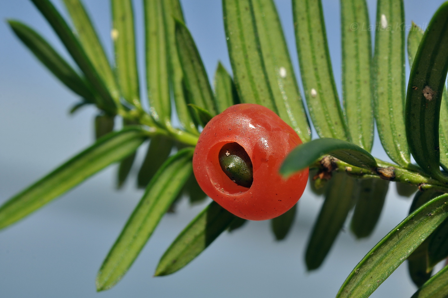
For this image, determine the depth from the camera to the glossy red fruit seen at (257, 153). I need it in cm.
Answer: 3.8 centimeters
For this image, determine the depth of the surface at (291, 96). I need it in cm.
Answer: 4.8 centimeters
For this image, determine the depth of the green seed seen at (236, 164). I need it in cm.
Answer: 3.9 centimeters
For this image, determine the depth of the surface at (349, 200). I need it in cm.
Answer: 5.5 centimeters
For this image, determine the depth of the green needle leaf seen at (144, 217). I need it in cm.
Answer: 5.0 centimeters
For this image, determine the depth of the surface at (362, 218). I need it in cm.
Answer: 5.7 centimeters
